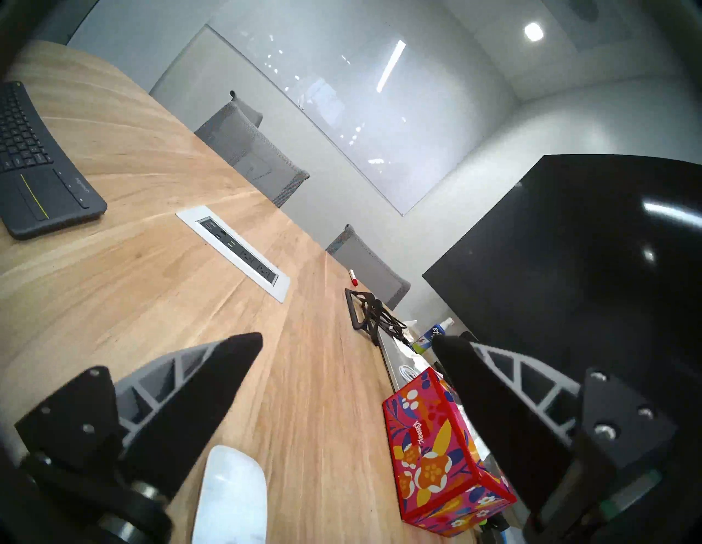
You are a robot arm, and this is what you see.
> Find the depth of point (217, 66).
About 223 cm.
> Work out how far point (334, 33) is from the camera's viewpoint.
About 221 cm.
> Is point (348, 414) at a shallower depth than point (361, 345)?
Yep.
